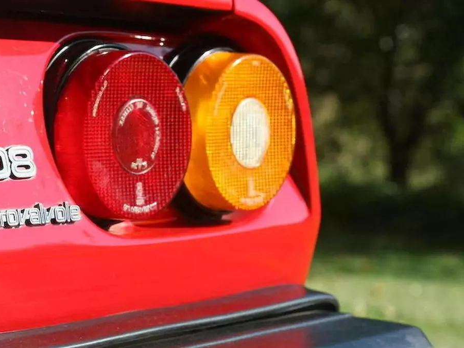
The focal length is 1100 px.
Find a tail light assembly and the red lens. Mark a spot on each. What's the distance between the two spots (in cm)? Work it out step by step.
Tail light assembly: at (169, 131), depth ≈ 76.8 cm
Red lens: at (122, 135), depth ≈ 74.6 cm
Gap across the image ≈ 3.2 cm
Depth gap = 76.8 - 74.6 = 2.2 cm
Straight-line distance = √(gap across the image² + depth gap²) = √(3.2² + 2.2²) = 3.9 cm
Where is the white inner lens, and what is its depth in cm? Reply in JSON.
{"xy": [250, 133], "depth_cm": 80.0}
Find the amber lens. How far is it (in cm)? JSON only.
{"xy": [239, 131], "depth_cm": 79.4}
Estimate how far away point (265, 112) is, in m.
0.812
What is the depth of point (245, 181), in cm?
80.2
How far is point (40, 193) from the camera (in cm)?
72.1
